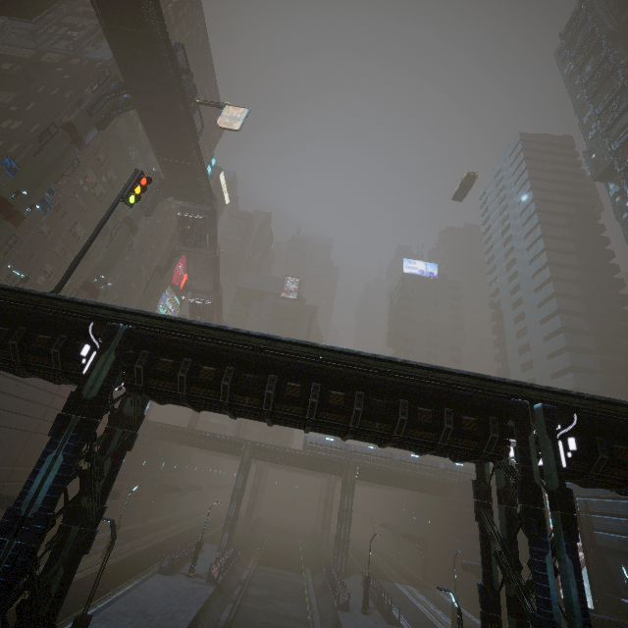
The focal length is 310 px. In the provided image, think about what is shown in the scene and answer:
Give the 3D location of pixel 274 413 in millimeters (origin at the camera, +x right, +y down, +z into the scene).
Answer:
(-1239, 3105, 9789)

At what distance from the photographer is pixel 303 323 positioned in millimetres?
77438

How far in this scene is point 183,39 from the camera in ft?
164

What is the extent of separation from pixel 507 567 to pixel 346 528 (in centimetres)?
3380

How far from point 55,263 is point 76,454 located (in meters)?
35.7

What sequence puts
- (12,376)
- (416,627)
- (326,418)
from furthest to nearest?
(416,627)
(12,376)
(326,418)

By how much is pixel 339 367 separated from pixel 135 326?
7006 mm

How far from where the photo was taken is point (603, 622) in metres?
17.3

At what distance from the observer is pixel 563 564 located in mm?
8234

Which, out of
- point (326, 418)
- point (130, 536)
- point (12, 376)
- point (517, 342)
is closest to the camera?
point (326, 418)

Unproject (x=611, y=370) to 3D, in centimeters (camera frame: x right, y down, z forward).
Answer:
(4072, 772, 4294)

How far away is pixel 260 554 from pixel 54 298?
47.9m

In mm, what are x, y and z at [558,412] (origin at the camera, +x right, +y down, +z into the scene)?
(8363, 3369, 10727)

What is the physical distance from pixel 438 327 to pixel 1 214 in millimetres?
79285

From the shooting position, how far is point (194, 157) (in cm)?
3588

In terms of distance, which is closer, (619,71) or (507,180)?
(619,71)

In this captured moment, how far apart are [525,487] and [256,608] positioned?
27.8 meters

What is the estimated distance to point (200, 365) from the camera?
970cm

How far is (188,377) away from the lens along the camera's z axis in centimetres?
961

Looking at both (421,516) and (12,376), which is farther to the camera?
(421,516)

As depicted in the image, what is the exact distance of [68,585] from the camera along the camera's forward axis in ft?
30.8

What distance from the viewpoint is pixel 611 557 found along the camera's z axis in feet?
63.7

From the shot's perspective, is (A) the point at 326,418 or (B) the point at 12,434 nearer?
(A) the point at 326,418
